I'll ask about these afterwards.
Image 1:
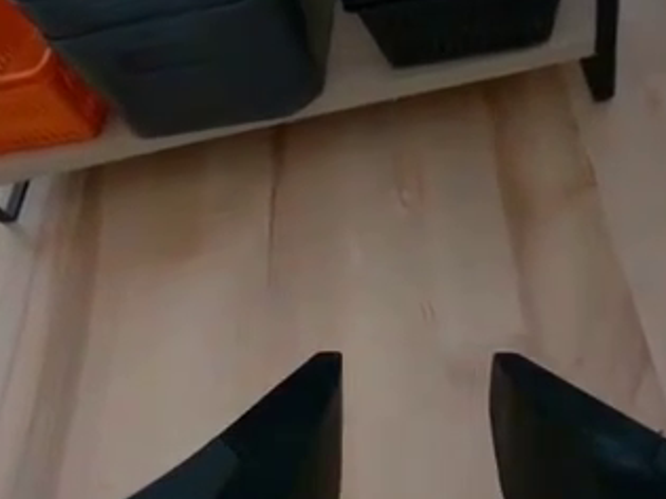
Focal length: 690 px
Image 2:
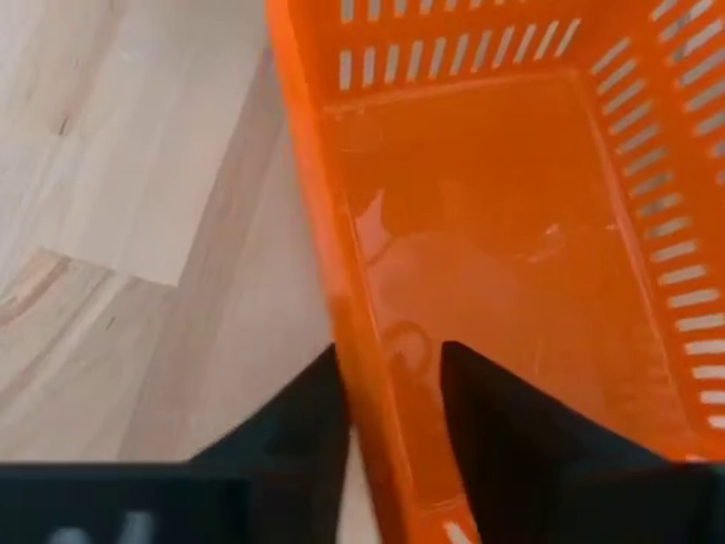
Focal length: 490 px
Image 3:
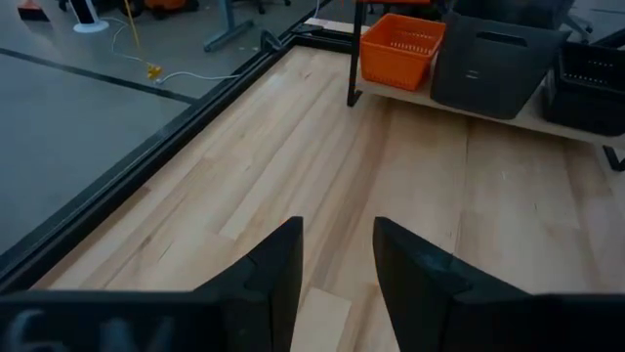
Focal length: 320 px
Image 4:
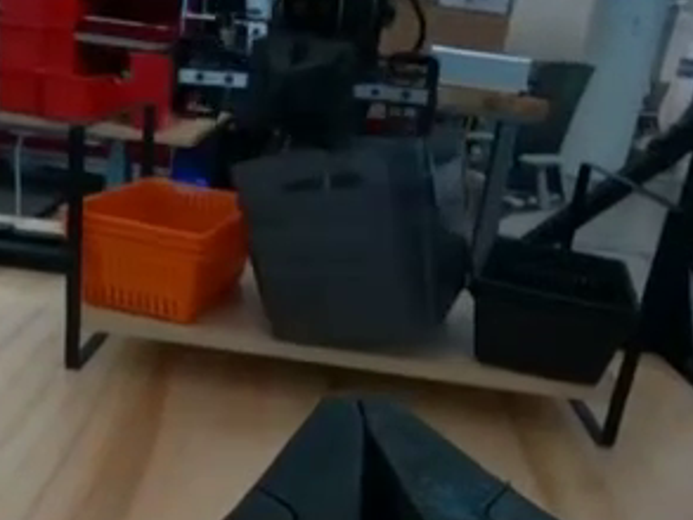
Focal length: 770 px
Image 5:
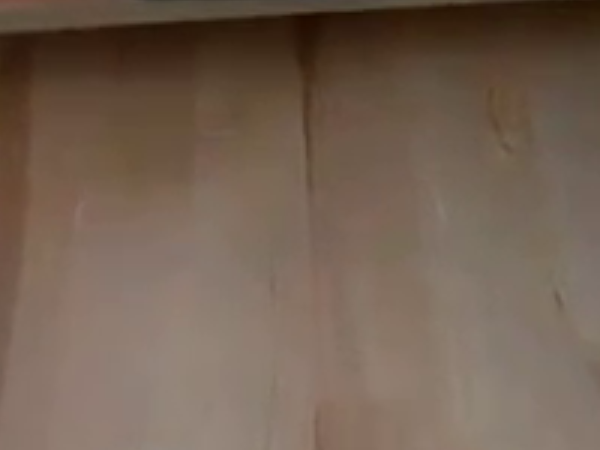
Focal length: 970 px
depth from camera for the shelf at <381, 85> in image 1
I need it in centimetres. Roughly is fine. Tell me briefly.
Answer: Maybe 39 cm.
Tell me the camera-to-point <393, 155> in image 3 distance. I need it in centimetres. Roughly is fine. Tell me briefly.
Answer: Close to 46 cm.
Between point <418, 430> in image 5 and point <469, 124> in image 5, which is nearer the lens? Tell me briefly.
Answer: Point <418, 430> in image 5, by the look of it.
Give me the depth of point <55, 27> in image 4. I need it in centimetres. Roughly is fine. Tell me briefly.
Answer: 225 cm, roughly.
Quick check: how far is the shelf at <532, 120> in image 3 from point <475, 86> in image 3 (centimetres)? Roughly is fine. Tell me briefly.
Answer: Looks like 10 cm.
